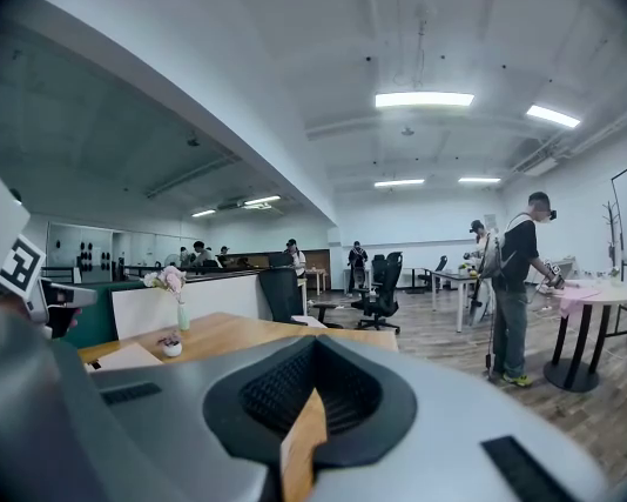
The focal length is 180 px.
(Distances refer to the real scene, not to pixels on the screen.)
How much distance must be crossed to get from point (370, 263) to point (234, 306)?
14.670ft

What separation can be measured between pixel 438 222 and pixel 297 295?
4.812m

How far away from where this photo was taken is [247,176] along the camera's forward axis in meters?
4.407

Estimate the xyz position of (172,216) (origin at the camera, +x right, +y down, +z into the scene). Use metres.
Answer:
(-5.038, -1.192, 5.319)

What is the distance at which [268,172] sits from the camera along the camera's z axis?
197.3 centimetres

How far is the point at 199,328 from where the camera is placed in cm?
72.3

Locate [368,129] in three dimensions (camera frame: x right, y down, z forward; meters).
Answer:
(0.943, -2.123, 2.658)

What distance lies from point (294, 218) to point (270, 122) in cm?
376.4

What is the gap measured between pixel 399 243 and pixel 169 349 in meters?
5.260

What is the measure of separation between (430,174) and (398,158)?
3.225 ft

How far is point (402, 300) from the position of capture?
3869 mm

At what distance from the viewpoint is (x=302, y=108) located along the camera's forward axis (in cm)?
245.7

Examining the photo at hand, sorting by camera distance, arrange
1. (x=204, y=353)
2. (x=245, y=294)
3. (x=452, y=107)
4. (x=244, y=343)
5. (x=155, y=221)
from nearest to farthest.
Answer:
(x=204, y=353), (x=244, y=343), (x=245, y=294), (x=452, y=107), (x=155, y=221)

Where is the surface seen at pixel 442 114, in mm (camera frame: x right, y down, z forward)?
(2117, -2269, 2080)

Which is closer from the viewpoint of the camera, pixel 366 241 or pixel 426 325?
pixel 426 325

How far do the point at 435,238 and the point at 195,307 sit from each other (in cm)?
554.9

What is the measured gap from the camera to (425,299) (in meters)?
3.739

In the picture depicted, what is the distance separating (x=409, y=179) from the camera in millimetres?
3760

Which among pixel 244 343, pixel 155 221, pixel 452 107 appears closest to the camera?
pixel 244 343

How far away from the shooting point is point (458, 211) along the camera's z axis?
4246 millimetres

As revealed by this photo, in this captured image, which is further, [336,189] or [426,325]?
[336,189]

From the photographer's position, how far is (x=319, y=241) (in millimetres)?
5367

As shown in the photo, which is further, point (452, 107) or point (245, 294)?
point (452, 107)
